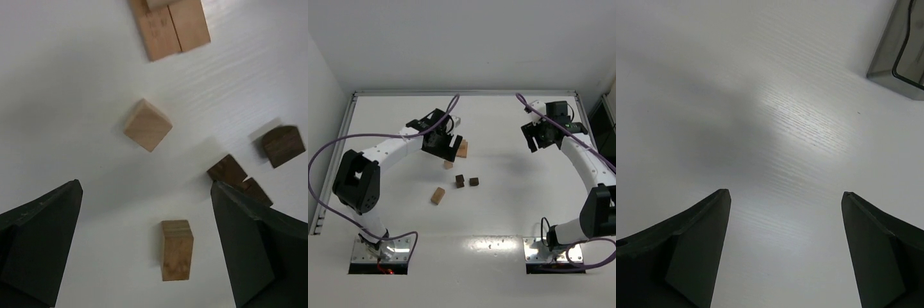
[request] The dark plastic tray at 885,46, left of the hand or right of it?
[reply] right
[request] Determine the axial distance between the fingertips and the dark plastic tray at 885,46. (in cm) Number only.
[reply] 18.8
